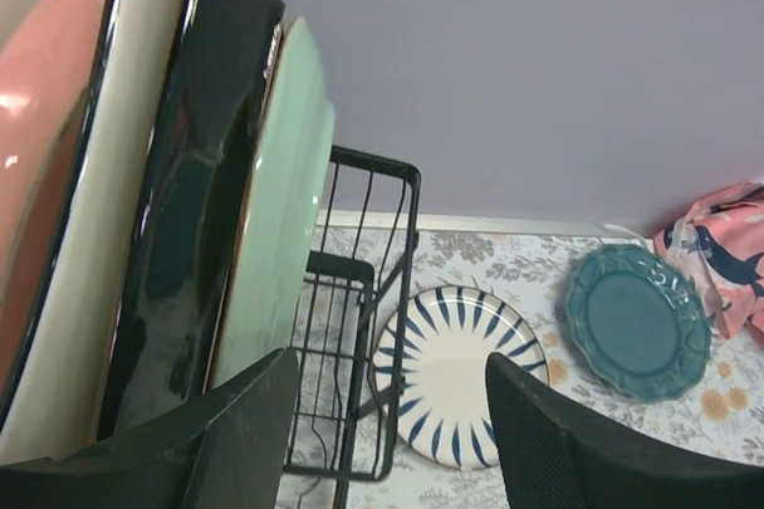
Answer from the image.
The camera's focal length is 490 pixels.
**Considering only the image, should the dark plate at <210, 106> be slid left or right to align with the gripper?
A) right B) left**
A) right

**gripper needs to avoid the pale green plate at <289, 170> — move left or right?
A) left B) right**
B) right

